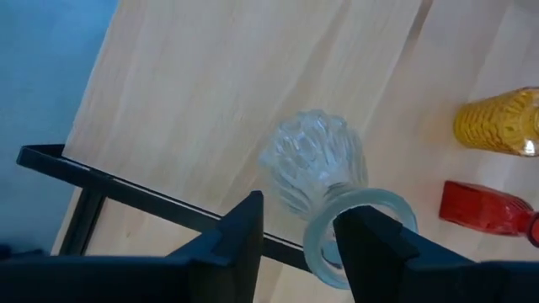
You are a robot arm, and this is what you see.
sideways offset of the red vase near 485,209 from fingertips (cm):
right: 22.3
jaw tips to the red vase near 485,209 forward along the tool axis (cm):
16.1
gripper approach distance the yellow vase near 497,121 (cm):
18.3
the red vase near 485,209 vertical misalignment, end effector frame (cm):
down: 10.3
